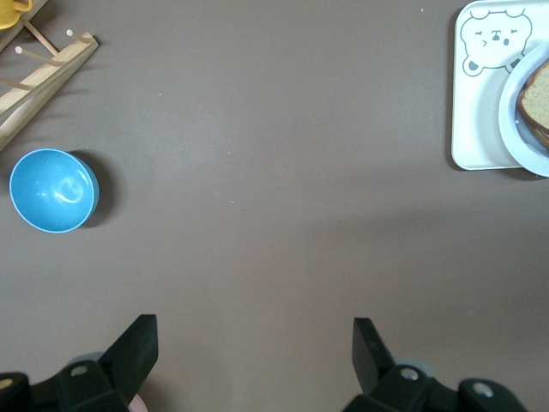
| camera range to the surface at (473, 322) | 0.616 metres. |
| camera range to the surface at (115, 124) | 0.559 metres. |
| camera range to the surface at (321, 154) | 0.568 metres. |
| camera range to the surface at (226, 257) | 0.596 metres. |
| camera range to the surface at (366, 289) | 0.606 metres. |
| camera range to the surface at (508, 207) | 0.585 metres. |
